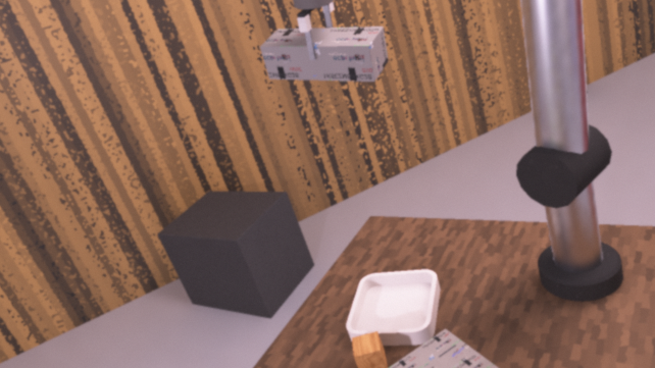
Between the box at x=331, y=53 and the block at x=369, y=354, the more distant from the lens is the box.
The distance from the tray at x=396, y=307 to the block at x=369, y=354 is thirteen centimetres.
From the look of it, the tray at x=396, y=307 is eighty-nine centimetres from the camera.
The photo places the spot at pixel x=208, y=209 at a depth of two hundred sixty-nine centimetres.
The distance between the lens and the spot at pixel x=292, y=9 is two hundred eighty-three centimetres.
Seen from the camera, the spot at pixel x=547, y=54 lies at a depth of sixty-five centimetres.
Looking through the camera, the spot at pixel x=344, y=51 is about ninety-four centimetres away.
